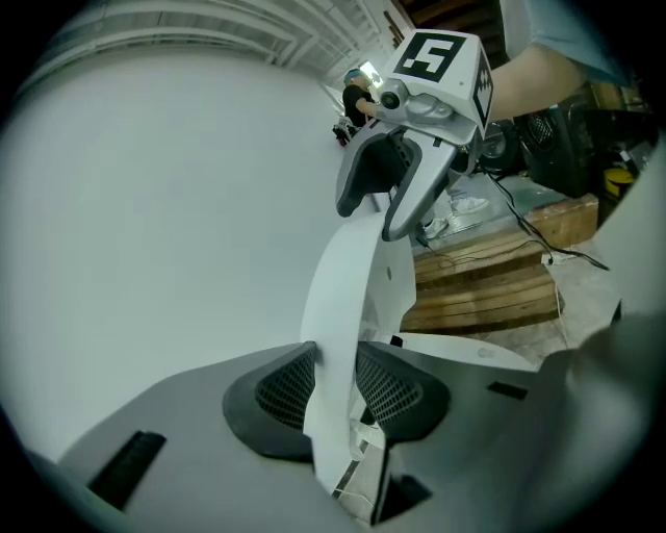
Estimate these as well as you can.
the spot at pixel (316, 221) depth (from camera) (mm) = 708
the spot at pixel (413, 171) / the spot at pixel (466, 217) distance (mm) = 1500
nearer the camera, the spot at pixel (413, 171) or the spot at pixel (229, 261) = spot at pixel (413, 171)
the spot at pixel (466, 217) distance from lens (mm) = 1088
